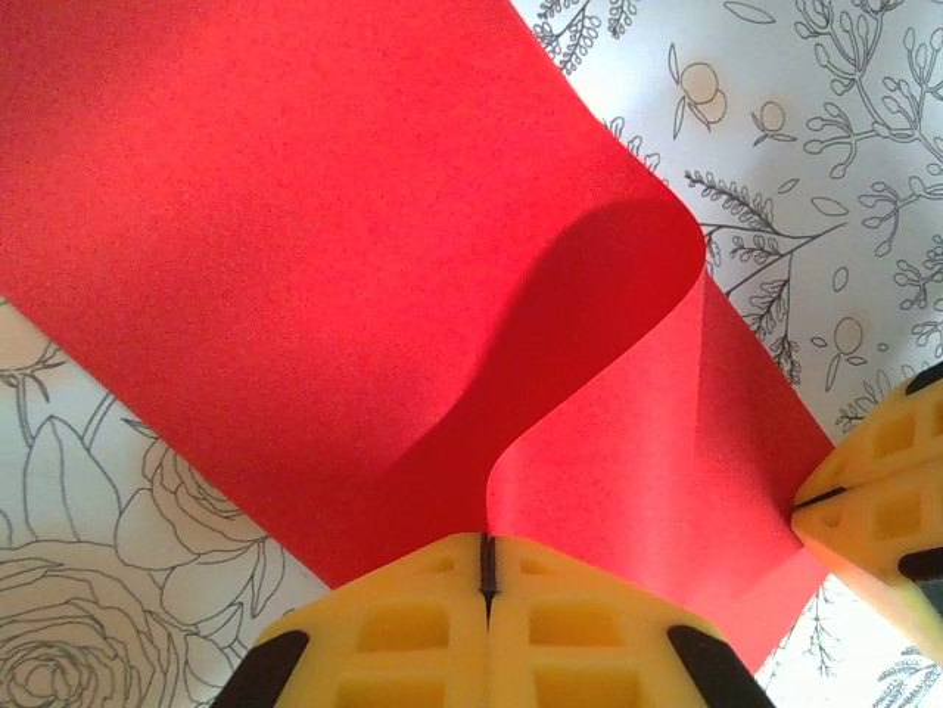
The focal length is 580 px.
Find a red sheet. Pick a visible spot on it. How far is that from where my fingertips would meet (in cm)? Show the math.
Where the fingertips would meet: pixel (487, 565), depth ≈ 9.4 cm
Red sheet: pixel (339, 236), depth ≈ 10.0 cm
Forward = object depth - fingertip depth = 10.0 - 9.4 = 0.6 cm
Right of the fingertips ≈ -2.6 cm
Down from the fingertips ≈ -5.5 cm
Distance = sqrt(forward^2 + right^2 + down^2) = sqrt(0.6^2 + (-2.6)^2 + (-5.5)^2) = 6.1 cm
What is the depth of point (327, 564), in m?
0.100
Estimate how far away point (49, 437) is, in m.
0.088
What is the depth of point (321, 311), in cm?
9.9
